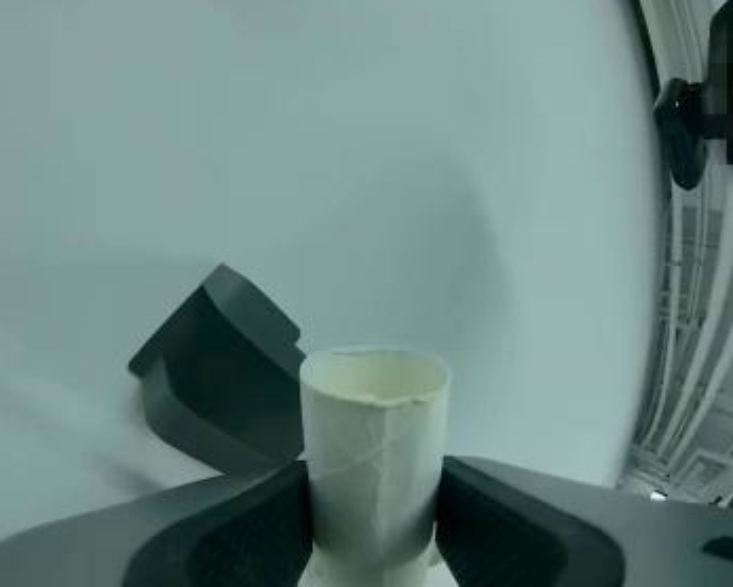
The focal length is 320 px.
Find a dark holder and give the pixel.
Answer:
[214,379]

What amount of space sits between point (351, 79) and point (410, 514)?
286 mm

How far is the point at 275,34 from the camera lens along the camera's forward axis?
7.64 inches

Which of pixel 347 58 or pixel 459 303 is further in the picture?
pixel 459 303

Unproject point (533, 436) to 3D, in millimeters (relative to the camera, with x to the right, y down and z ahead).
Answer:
(359, 303, 599)

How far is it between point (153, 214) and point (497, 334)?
41.3 cm

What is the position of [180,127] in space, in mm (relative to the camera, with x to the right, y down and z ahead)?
(-118, -107, 176)

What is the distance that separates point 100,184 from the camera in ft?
0.51

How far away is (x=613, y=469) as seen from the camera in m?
2.05

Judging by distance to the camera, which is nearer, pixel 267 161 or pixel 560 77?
pixel 267 161

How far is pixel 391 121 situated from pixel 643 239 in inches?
46.60

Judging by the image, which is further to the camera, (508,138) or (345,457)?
(508,138)

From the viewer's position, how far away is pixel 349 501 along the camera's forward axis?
76 mm

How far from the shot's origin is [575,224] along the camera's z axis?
522 mm

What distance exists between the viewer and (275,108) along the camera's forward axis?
0.21 m

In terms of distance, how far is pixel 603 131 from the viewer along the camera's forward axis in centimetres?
56.0

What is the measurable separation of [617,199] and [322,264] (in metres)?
0.82

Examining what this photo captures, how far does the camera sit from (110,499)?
0.583ft
